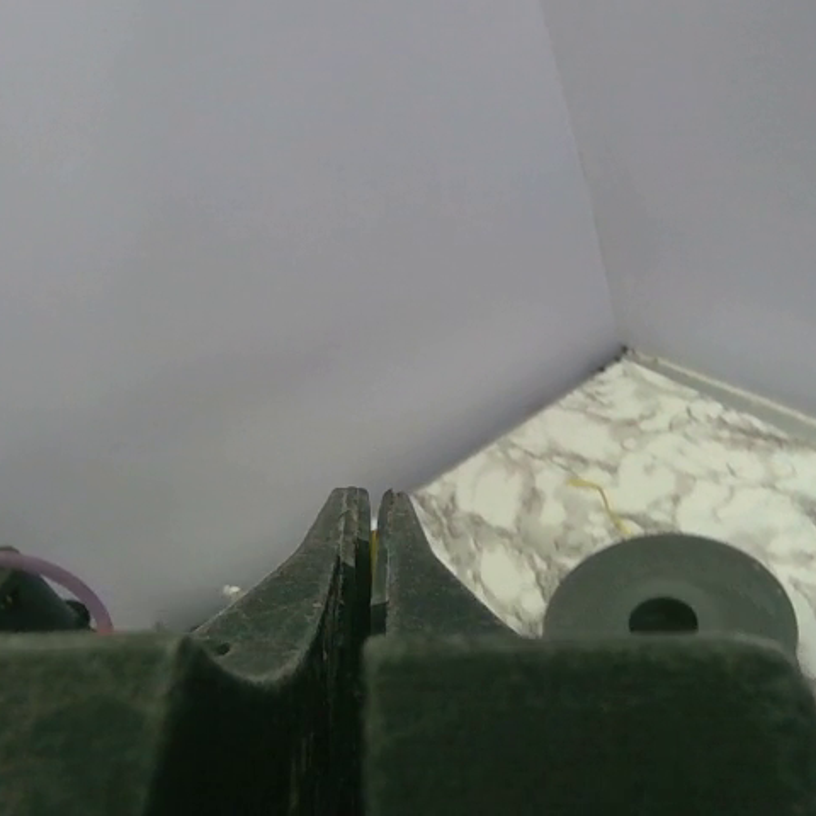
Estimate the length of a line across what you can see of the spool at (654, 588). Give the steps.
Physical size ≈ 18.2 cm
Edges: (563, 581), (787, 599)
Size in the image = sqrt((787 - 563)^2 + (599 - 581)^2) = 225 px
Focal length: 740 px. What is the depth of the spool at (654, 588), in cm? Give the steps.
Distance = focal length * physical size / size in the image = 740 * 18.2 / 225 = 59.9 cm
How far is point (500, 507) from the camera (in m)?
0.874
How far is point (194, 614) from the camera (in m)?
0.920
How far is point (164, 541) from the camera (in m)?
0.865
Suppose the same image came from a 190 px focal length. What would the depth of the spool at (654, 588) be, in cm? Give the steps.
Distance = focal length * physical size / size in the image = 190 * 18.2 / 225 = 15.4 cm
